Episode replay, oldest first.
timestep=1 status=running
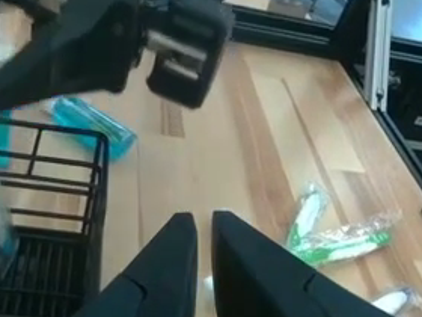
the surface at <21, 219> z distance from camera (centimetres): 32.2
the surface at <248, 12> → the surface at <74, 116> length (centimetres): 34.0
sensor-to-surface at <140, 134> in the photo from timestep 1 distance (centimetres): 42.8
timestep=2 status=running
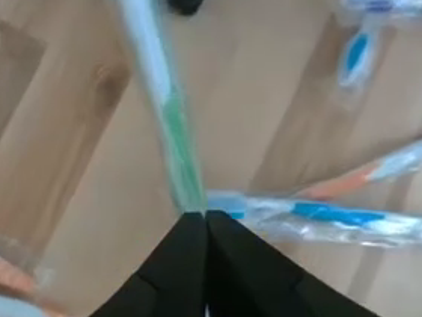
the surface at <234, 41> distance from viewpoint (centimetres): 26.3
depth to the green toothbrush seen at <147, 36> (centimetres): 24.1
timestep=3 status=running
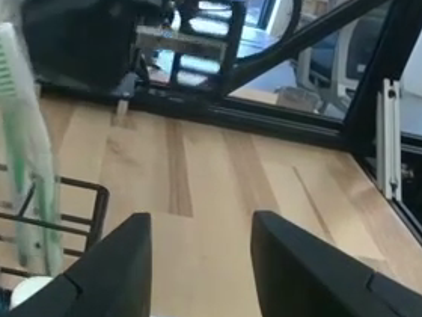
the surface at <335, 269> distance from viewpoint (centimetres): 7.8
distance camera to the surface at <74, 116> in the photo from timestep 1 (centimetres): 40.0
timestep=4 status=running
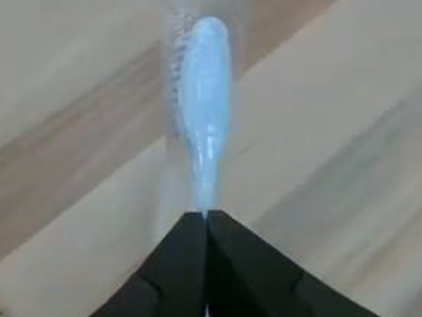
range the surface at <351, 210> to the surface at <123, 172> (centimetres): 8.3
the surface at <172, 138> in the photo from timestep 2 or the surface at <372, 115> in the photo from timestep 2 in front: surface at <172, 138> in the photo from timestep 2
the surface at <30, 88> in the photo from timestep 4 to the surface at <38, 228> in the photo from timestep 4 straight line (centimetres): 5.1
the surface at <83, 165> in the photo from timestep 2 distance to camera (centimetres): 23.7
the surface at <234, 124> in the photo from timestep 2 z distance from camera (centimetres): 26.7
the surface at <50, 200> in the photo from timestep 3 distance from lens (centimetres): 20.8
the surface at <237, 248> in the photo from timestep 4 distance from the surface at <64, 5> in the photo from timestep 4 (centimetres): 13.4
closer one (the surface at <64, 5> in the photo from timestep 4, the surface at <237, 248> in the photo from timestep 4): surface at <237, 248> in the photo from timestep 4
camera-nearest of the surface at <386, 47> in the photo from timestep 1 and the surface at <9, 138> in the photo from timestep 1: surface at <9, 138> in the photo from timestep 1
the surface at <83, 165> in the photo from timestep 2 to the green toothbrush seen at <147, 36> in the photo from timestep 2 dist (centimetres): 7.1
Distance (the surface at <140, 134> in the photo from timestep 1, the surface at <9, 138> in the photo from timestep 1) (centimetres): 11.9
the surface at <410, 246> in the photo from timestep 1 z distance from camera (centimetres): 41.4
